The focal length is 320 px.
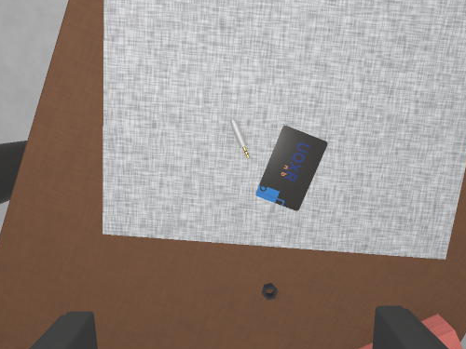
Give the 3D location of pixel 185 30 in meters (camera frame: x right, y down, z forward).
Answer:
(-0.049, -0.150, 0.335)

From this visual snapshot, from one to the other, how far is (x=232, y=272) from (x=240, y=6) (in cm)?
29.6

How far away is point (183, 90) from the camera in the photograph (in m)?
0.347

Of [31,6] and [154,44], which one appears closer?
[154,44]

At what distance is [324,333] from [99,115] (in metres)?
0.374

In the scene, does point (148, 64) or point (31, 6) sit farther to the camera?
point (31, 6)

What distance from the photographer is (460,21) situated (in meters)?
0.335

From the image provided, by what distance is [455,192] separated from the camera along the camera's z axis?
14.52 inches

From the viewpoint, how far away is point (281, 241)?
0.379 meters

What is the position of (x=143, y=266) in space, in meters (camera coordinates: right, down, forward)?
(-0.106, 0.109, 0.385)

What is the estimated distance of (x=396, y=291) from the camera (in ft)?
1.286

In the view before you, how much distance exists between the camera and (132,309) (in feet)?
1.297

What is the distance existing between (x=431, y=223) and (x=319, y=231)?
0.131 m

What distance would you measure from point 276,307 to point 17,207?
1.074 ft

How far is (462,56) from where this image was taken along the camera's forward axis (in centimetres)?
34.1

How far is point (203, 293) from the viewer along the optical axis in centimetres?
39.2

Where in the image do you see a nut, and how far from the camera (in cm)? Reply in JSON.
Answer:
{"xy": [272, 293], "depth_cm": 38.8}

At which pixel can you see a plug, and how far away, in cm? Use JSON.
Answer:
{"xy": [240, 136], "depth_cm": 34.8}

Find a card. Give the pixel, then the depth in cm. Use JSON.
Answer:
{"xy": [291, 167], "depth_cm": 36.2}

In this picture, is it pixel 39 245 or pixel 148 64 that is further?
pixel 39 245
